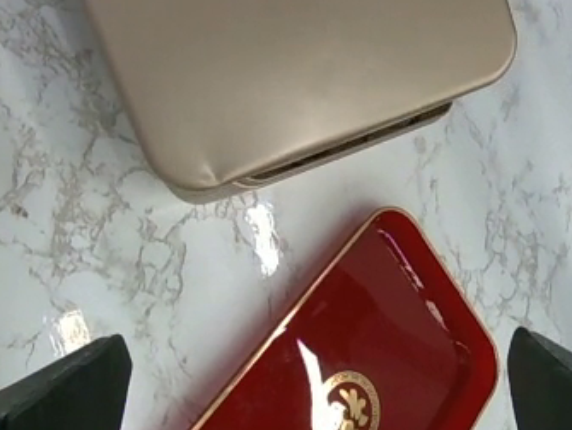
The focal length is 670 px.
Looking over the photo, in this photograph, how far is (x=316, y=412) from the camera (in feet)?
1.307

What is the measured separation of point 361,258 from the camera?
0.433 meters

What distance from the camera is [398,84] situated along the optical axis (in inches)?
12.04

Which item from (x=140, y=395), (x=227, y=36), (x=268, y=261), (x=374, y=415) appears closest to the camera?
(x=227, y=36)

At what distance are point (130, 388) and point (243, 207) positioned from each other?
11.9cm

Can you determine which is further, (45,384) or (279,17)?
(279,17)

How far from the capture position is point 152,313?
0.350 metres

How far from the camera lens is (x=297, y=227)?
0.411 m

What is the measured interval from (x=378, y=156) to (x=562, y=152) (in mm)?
231

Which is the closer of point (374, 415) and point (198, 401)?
point (198, 401)

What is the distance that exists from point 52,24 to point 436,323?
30.7 centimetres

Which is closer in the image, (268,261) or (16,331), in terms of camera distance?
(16,331)

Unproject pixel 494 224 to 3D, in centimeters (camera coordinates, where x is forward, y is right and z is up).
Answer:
(52.5, 16.6, -0.8)

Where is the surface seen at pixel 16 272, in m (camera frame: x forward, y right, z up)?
(0.314, -0.124, -0.027)

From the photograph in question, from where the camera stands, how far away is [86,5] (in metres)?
0.283

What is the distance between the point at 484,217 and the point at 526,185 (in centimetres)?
6.7

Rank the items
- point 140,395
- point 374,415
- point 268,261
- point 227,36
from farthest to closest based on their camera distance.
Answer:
point 374,415 → point 268,261 → point 140,395 → point 227,36

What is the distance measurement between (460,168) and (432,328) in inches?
5.01

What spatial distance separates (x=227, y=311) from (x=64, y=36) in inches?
6.48

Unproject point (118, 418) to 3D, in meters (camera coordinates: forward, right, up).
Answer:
(0.142, -0.036, -0.044)

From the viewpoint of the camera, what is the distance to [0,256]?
31.1 centimetres

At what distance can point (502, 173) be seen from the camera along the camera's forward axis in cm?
54.0

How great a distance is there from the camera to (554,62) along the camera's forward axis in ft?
1.985
